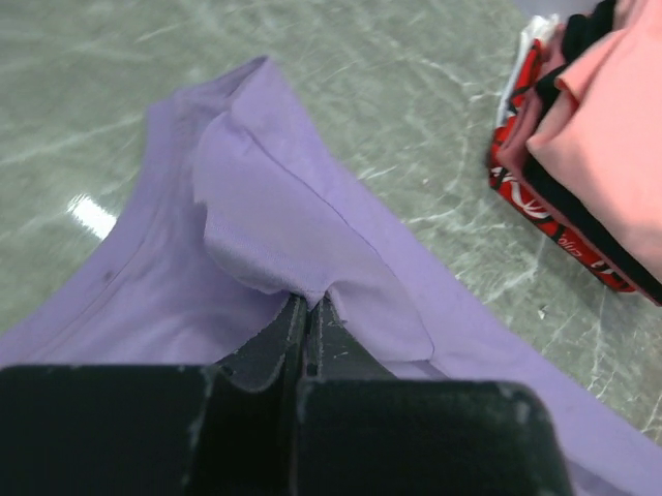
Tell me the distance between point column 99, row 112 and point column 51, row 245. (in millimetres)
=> 87 millimetres
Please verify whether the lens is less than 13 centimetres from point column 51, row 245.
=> no
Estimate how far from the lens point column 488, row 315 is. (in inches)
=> 13.4 inches
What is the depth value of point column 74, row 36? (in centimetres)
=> 24.9 centimetres
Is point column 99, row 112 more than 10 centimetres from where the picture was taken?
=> yes
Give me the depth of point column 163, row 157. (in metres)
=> 0.259 metres
